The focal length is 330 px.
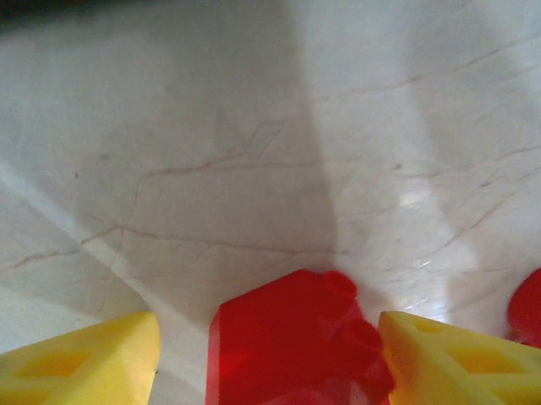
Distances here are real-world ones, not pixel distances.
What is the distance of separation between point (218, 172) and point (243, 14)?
3.2 centimetres

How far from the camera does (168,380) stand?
10.5cm

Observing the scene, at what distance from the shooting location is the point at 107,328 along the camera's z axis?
0.078 meters

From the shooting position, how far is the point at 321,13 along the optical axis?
6.2 centimetres

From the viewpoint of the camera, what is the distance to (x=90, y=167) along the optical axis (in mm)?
71

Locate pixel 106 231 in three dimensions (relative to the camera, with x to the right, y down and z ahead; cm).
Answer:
(-3.8, 0.7, 7.9)

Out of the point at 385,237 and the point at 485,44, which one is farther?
the point at 385,237

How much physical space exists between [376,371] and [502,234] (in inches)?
2.24

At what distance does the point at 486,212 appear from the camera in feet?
0.287

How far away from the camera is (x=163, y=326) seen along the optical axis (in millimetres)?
95

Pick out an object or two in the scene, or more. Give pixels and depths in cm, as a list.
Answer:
- red brick (287, 354): 7.0 cm

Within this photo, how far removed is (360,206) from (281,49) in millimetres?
41

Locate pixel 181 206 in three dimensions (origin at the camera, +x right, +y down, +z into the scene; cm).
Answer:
(-2.0, 0.1, 7.8)

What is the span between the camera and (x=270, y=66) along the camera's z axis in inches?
2.58

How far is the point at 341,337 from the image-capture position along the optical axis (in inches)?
2.71

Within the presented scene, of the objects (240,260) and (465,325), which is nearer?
(240,260)

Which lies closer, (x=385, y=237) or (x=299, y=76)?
(x=299, y=76)

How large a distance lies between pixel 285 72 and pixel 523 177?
0.067 m
